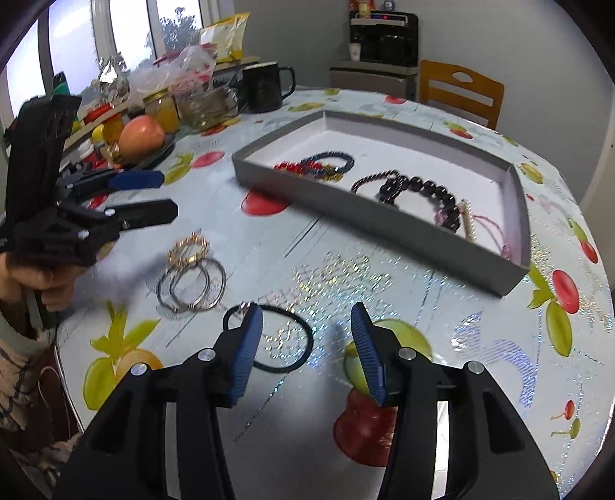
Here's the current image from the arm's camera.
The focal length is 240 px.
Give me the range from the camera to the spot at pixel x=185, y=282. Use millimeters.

171 millimeters

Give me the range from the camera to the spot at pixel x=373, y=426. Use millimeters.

96 millimeters

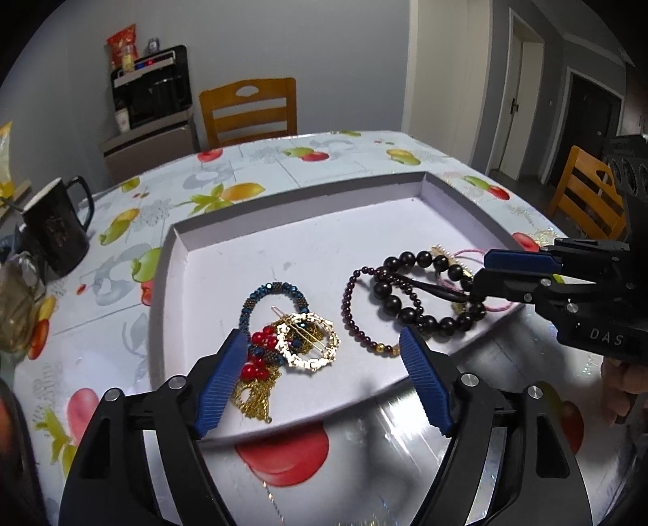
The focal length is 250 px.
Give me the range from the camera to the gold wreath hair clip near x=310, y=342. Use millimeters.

155 millimeters

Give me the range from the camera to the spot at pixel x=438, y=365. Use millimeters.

80 millimeters

